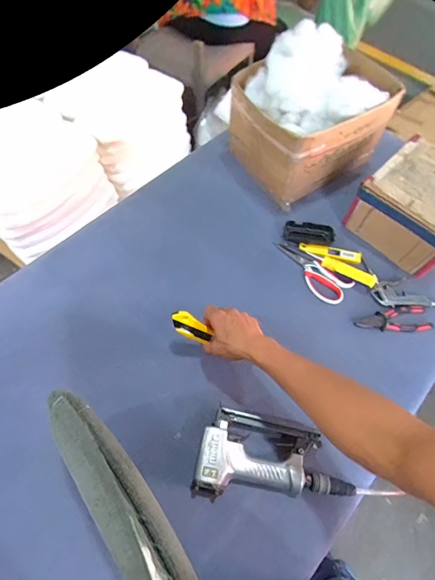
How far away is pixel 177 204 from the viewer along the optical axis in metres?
0.865

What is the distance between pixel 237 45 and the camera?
1.701 metres

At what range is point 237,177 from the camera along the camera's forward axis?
2.720ft

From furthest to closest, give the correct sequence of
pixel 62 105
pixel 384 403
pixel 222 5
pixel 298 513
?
pixel 222 5 > pixel 62 105 > pixel 298 513 > pixel 384 403

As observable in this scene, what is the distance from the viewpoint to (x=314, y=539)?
0.517 m

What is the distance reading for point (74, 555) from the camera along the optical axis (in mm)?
503

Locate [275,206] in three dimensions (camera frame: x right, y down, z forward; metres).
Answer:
(0.136, -0.196, 0.781)

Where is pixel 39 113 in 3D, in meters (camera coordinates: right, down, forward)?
(-0.726, -0.719, 1.360)

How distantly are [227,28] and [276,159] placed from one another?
133.5 centimetres

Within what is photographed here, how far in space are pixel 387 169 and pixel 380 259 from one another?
0.187m

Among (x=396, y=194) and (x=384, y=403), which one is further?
(x=396, y=194)

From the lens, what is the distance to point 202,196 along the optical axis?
0.851m

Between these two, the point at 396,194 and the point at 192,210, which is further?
the point at 192,210

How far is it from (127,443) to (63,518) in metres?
0.140

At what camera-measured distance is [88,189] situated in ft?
4.267

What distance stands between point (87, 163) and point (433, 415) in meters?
1.636

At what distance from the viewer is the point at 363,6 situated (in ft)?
6.148

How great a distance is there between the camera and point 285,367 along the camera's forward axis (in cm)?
45.3

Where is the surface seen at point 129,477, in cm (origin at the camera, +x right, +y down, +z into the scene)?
(-10.0, 21.2, 37.6)

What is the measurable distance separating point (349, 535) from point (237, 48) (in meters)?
2.190

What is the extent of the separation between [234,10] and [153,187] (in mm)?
1253

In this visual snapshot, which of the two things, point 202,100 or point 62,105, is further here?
point 202,100

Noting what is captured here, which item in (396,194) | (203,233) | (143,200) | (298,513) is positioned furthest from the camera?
(143,200)
